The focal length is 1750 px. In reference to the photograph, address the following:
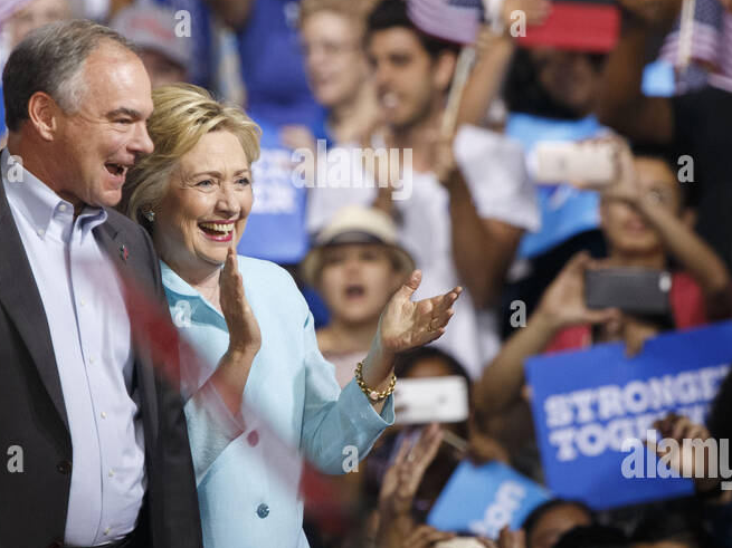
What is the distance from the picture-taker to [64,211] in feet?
8.80

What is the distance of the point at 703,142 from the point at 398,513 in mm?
1390

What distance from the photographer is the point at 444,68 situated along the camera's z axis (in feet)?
16.3

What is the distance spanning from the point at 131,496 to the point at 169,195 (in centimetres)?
48

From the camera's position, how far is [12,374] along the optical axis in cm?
261

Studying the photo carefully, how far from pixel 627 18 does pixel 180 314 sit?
105 inches

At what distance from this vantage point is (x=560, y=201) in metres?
4.94

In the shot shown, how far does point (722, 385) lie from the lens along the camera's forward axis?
4.80 m

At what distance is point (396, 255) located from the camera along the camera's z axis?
465 centimetres

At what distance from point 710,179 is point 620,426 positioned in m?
0.75

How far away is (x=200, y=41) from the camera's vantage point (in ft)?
16.3

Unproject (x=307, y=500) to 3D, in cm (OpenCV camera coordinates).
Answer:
(-10, 39, 301)

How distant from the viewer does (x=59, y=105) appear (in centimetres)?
265

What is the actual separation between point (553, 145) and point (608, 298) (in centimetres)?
46

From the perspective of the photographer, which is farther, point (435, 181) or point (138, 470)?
point (435, 181)

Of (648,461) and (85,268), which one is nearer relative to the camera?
(85,268)

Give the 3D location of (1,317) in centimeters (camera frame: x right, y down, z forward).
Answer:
(-55, 7, 262)

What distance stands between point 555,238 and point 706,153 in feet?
1.61

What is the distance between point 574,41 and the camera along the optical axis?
501 cm

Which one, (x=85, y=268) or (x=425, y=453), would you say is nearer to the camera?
(x=85, y=268)

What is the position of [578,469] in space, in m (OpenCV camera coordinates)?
(0.58, 0.53, 4.77)
